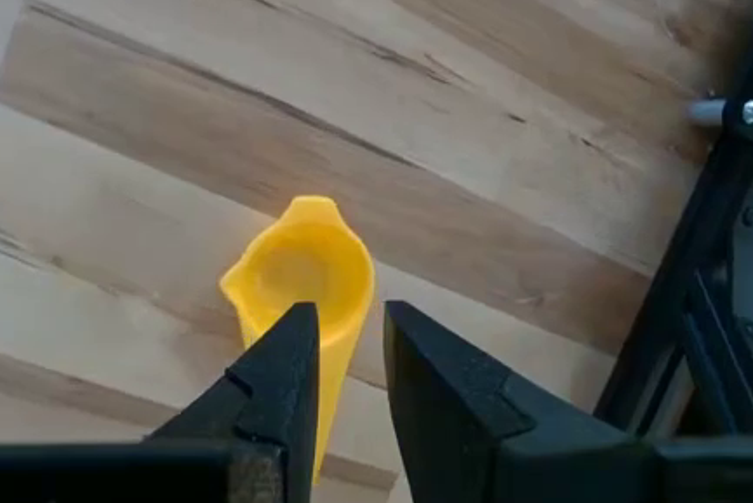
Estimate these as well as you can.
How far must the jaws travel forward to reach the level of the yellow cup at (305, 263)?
10.6 cm
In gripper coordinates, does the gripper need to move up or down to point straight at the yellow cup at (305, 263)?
down
